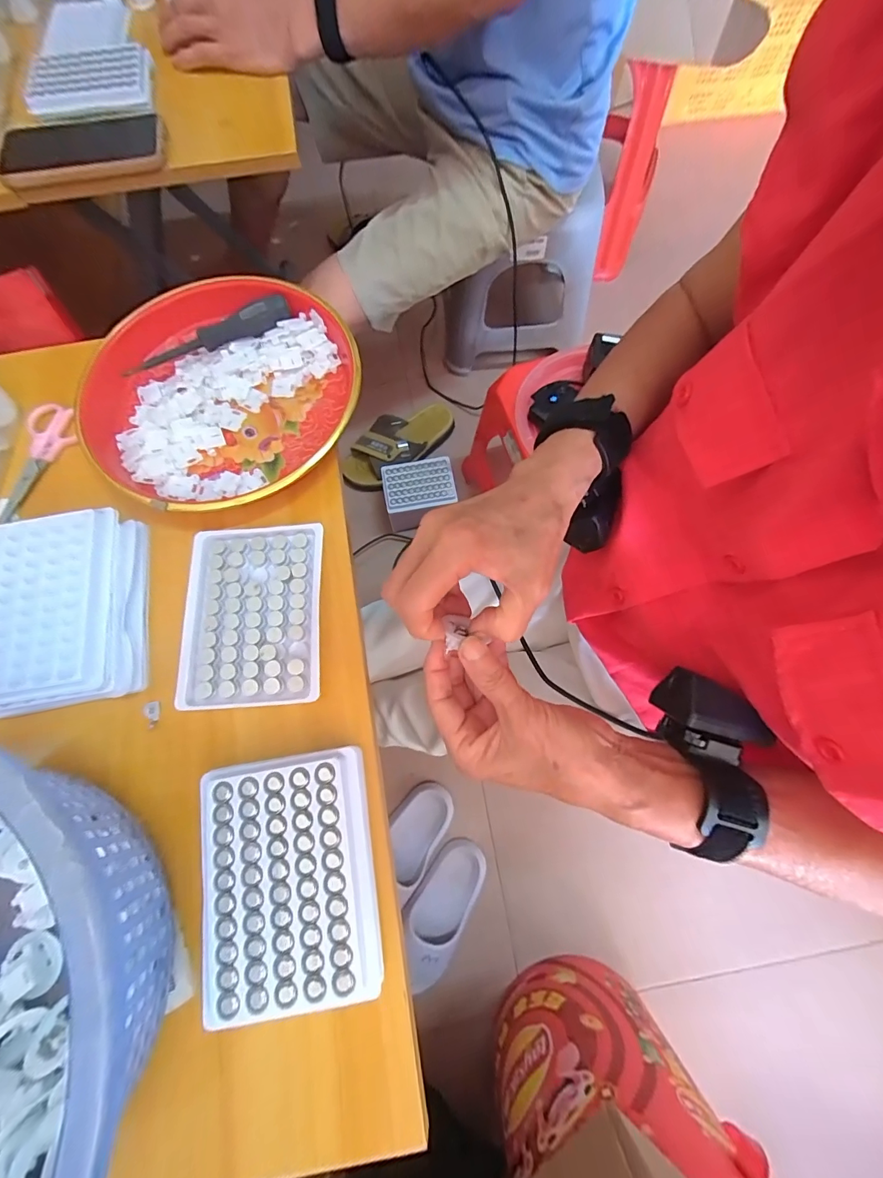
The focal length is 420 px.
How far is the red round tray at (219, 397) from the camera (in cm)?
34.6
